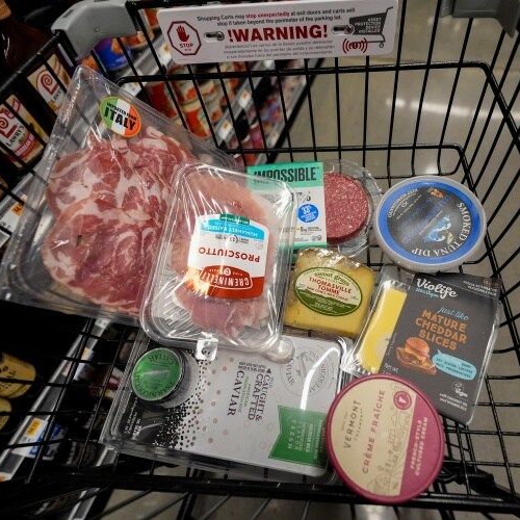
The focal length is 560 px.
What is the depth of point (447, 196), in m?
0.54
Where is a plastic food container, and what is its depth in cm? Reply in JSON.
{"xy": [97, 204], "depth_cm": 49.5}
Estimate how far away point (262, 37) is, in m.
0.45
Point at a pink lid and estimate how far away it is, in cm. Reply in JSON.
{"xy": [385, 439], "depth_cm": 42.6}
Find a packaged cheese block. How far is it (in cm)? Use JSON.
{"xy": [329, 293], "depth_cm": 52.7}
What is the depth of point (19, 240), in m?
0.46
